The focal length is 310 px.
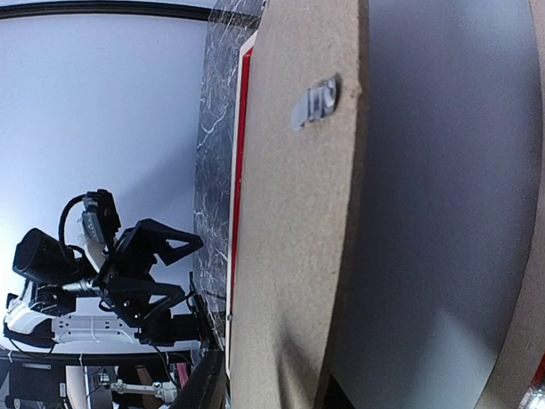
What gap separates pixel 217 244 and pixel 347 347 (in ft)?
1.17

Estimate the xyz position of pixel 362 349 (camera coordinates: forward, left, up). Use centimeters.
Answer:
(16.5, -5.5, -8.7)

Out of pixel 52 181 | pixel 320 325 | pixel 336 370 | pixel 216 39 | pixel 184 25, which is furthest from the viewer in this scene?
pixel 184 25

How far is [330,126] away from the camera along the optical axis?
0.07 meters

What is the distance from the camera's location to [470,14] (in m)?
0.10

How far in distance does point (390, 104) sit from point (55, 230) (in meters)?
0.82

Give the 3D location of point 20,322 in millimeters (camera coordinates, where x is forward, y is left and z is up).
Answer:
(390, 455, -213)

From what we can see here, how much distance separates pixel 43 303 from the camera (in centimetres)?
32.4

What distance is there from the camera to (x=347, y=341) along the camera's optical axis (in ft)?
0.59

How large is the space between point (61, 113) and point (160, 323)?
57.1 centimetres

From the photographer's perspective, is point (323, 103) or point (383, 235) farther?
point (383, 235)

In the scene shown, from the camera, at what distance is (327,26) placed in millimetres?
67

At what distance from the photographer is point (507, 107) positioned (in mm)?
88

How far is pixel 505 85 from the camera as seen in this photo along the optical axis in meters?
0.09

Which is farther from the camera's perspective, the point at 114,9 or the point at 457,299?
the point at 114,9

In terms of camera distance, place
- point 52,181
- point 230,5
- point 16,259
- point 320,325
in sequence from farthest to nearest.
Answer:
point 52,181
point 230,5
point 16,259
point 320,325

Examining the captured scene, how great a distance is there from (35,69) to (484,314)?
0.93 m

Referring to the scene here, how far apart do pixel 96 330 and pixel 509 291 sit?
654 mm

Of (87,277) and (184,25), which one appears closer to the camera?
(87,277)

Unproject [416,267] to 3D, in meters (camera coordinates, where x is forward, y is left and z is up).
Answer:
(0.134, -0.069, -0.030)

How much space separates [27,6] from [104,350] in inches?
39.98

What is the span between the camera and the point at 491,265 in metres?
0.10

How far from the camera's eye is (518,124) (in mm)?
85
